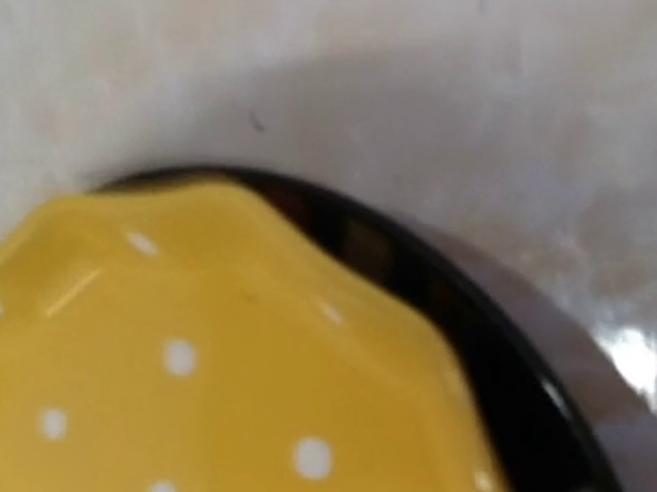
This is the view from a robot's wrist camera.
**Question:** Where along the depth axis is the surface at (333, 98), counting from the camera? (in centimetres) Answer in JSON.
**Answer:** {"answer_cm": 21.4}

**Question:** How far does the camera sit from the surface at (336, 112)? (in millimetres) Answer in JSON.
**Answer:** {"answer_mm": 213}

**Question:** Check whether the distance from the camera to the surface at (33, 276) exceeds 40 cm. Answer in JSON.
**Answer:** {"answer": false}

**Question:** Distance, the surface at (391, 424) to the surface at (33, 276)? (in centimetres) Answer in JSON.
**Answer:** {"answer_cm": 9.4}

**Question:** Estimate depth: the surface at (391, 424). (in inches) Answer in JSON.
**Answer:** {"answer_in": 6.1}

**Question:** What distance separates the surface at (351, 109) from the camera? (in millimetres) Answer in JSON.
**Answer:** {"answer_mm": 211}

